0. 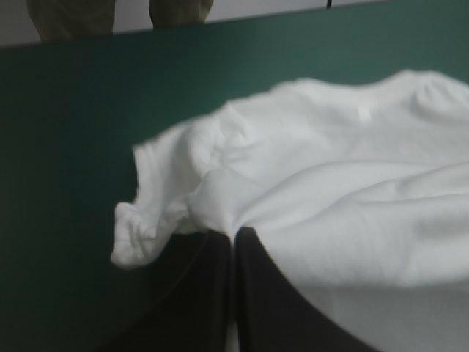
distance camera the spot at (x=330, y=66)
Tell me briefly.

Looks like 392mm.

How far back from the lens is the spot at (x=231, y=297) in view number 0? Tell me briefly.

Estimated at 108mm.

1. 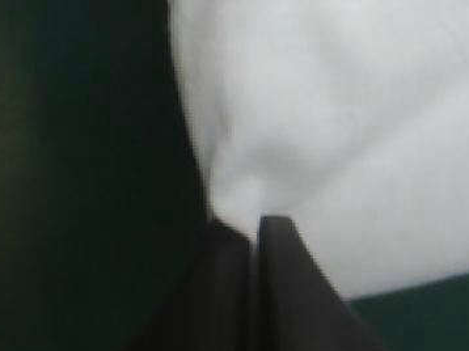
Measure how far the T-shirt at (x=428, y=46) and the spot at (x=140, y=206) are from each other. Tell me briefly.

~74mm

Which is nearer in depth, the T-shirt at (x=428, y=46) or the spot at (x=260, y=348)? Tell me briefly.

It's the spot at (x=260, y=348).

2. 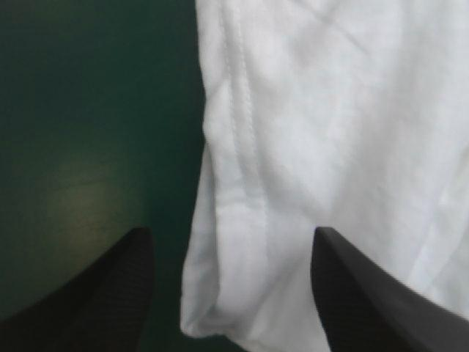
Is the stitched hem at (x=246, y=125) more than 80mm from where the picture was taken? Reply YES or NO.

YES

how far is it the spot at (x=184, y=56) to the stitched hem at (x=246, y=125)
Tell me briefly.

Around 43mm.

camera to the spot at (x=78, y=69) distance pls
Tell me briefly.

The camera is 144mm from the spot at (x=78, y=69).

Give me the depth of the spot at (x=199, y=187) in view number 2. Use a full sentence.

The camera is 144mm from the spot at (x=199, y=187) in view number 2.

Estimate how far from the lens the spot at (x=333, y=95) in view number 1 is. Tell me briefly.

The depth is 131mm.

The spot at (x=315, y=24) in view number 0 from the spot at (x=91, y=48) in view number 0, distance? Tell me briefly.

The distance is about 248mm.

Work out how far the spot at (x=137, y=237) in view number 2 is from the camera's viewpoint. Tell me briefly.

That's 106mm.

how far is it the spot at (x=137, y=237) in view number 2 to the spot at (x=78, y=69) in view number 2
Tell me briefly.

Looks like 77mm.

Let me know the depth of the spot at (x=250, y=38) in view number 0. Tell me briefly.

I'd say 401mm.

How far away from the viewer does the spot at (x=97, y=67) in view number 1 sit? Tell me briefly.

Roughly 143mm.

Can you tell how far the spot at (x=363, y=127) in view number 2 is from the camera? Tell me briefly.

Depth: 117mm.

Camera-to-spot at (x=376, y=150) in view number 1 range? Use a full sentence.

The camera is 140mm from the spot at (x=376, y=150) in view number 1.

